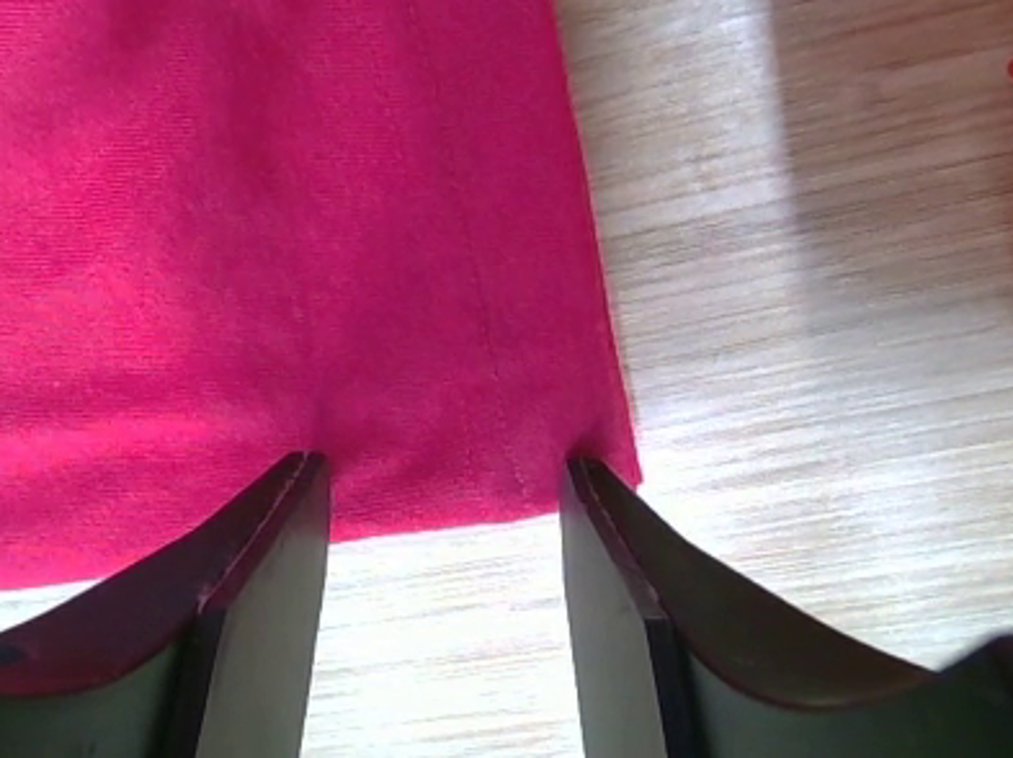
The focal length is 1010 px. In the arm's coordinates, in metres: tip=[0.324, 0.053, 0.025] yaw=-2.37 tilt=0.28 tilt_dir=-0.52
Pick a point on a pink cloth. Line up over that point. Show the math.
Pink cloth: pixel (106, 150)
Going straight down, the gripper lands at: (443, 445)
Offset right in the image ≈ -0.043 m
Offset up in the image ≈ 0.047 m
Image right, in the arm's axes = (cos(yaw), sin(yaw)) = (cos(-2.37), sin(-2.37)) = (-0.717, -0.697)
Image up, in the arm's axes = (-sin(yaw), cos(yaw)) = (0.697, -0.717)
Move = offset right × image right + offset up × image up = -0.043 × (-0.717, -0.697) + 0.047 × (0.697, -0.717) = (0.064, -0.004) m
Goal = tip + move = (0.324, 0.053) + (0.064, -0.004) = (0.388, 0.049) m
Distance to move = √(0.064² + (-0.004)²) = 0.064 m
Lined up already (within 0.02 m)? 0.064 ≥ 0.02, so no
